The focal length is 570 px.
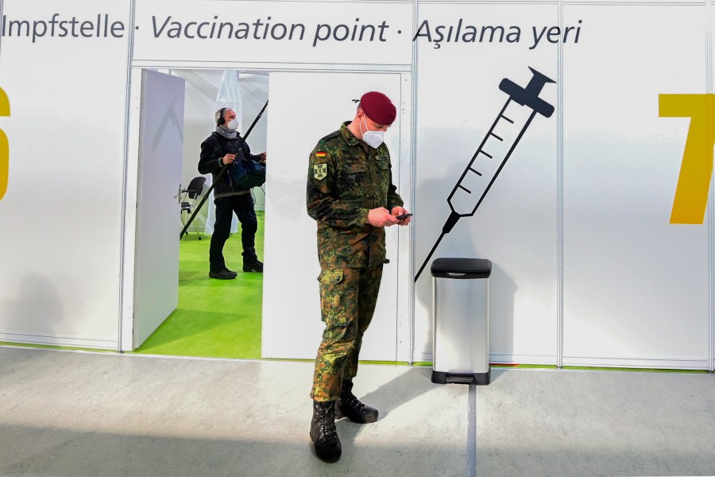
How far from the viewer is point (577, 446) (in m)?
2.55

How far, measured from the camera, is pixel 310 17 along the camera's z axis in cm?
366

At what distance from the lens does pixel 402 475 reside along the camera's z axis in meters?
2.28

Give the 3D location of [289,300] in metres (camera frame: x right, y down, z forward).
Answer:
(-0.44, 0.40, 3.69)

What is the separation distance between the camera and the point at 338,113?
143 inches

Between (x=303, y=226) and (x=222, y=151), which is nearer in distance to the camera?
(x=303, y=226)

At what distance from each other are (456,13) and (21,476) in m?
3.35

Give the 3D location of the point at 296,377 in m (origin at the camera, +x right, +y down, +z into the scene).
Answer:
(-0.36, 0.83, 3.41)

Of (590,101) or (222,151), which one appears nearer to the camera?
(590,101)

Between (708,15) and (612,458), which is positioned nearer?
(612,458)

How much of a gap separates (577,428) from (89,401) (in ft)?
8.10

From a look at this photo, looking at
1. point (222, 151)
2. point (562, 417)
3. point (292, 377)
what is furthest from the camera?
point (222, 151)

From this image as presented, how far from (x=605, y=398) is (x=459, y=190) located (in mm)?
1474

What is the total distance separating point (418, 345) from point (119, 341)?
1.97 meters

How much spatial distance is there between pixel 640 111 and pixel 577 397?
1.84m

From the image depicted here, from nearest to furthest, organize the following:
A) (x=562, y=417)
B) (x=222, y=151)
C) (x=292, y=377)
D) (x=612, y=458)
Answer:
(x=612, y=458), (x=562, y=417), (x=292, y=377), (x=222, y=151)

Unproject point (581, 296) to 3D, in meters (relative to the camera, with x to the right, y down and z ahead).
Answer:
(1.43, 0.37, 3.64)

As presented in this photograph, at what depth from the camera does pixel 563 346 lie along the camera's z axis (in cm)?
366

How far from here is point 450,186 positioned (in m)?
3.64

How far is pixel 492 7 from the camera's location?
3631 millimetres

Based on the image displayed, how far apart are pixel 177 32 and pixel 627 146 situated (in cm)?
297

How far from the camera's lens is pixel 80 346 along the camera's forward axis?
12.5 ft

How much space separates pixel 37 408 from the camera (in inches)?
113
